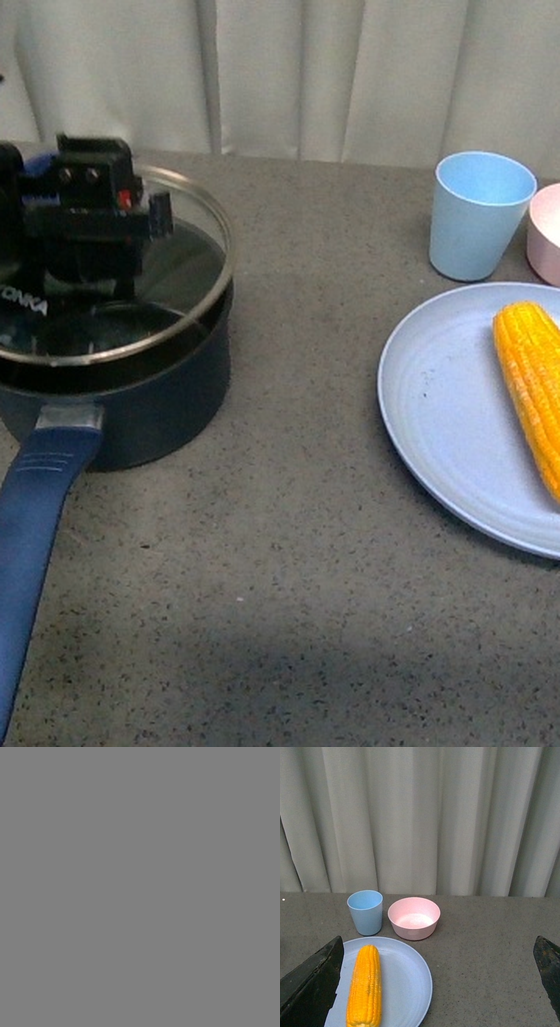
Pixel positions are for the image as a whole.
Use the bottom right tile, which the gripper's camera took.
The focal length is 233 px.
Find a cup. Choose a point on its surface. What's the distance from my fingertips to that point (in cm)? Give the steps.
Where the fingertips would meet: pixel (433, 942), depth ≈ 10.0 cm
Cup: pixel (365, 912), depth ≈ 48.4 cm
Ahead = object depth - fingertip depth = 48.4 - 10.0 = 38.4 cm
Right of the fingertips ≈ -11.1 cm
Down from the fingertips ≈ 2.4 cm
Straight-line distance = sqrt(ahead^2 + right^2 + down^2) = sqrt(38.4^2 + (-11.1)^2 + 2.4^2) = 40.0 cm
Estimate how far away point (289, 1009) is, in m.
0.065
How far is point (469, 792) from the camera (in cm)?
53.3
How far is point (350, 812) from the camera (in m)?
0.547
